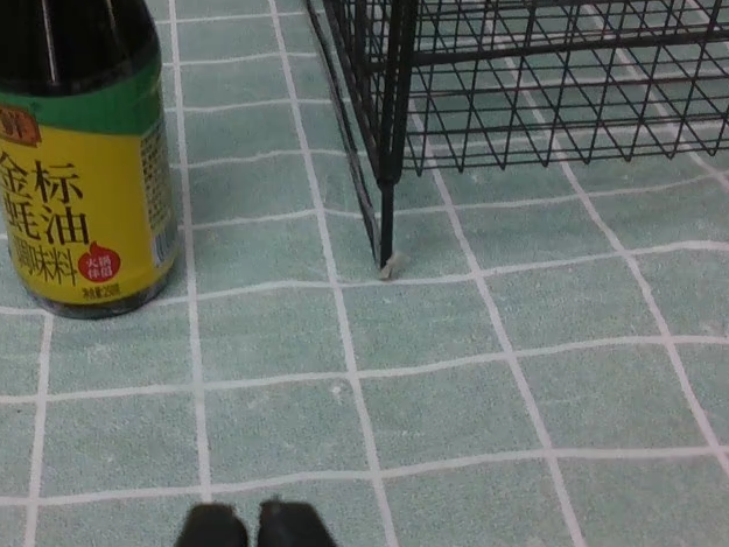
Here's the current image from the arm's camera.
What's the depth to the spot at (x=303, y=343)? Report lengths in inches. Number only.
13.1
Distance between the spot at (x=483, y=479) and the spot at (x=464, y=210) please
Report lengths in inches. Number only.
5.0
What is the distance between the camera and the spot at (x=464, y=210)? Report lengths in inches. Number only.
15.5
I'd like to know how much farther the spot at (x=547, y=287) is than the spot at (x=120, y=435) from where the camera is. Report lengths in inches. Number only.
2.7
Work out which of the spot at (x=169, y=449) and the spot at (x=235, y=174) is closer to the camera.
spot at (x=169, y=449)
